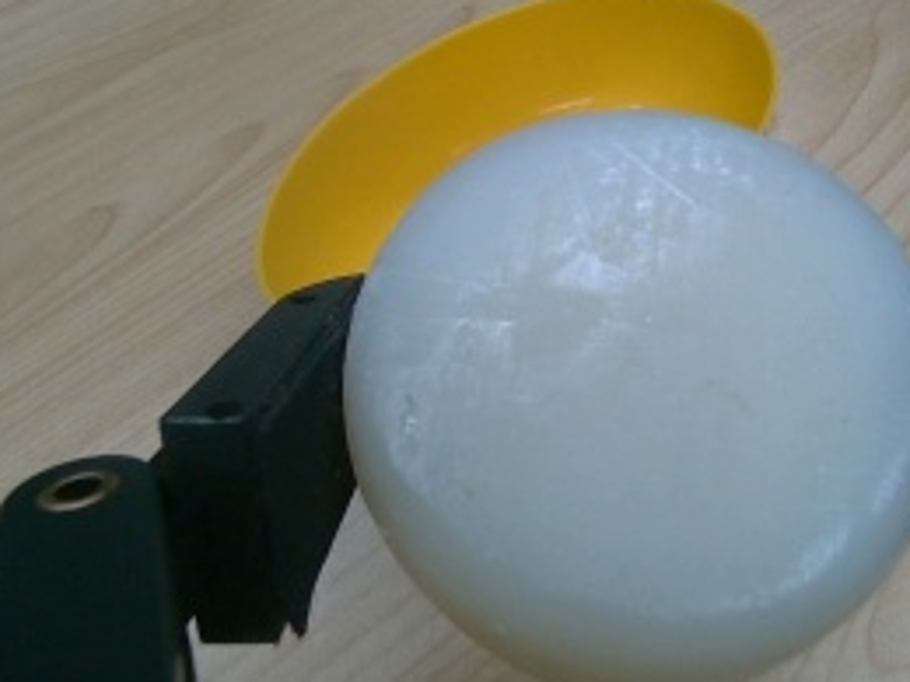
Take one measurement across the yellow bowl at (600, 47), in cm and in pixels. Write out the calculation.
Actual size ≈ 11.9 cm
Opposite edges: (269, 200), (753, 26)
Apparent size = √((753 − 269)² + (200 − 26)²) = 514 px
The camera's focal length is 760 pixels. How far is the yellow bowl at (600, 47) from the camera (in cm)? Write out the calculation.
Depth = focal length × actual size ÷ apparent size = 760 × 11.9 ÷ 514 = 17.6 cm
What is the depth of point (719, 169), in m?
0.08
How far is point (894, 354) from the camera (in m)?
0.08
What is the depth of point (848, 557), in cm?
7.0
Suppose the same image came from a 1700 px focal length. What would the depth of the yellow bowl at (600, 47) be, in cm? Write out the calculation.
Depth = focal length × actual size ÷ apparent size = 1700 × 11.9 ÷ 514 = 39.4 cm
